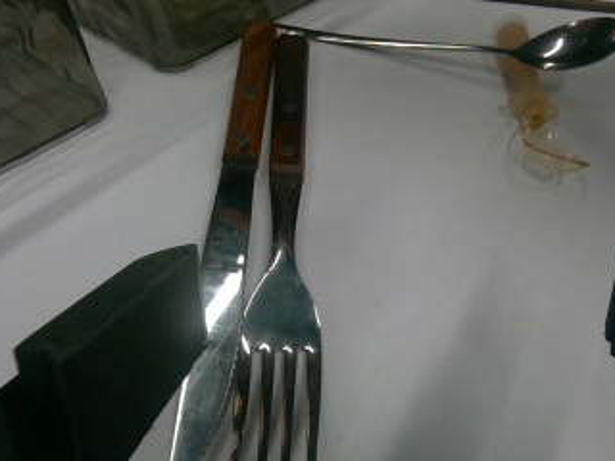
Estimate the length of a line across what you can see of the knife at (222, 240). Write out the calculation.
True size ≈ 1.4 cm
Edge pixels: (205, 238), (247, 245)
Size in the image = √((247 - 205)² + (245 - 238)²) = 43 px
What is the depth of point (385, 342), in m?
0.13
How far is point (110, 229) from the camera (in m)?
0.14
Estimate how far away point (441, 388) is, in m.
0.12
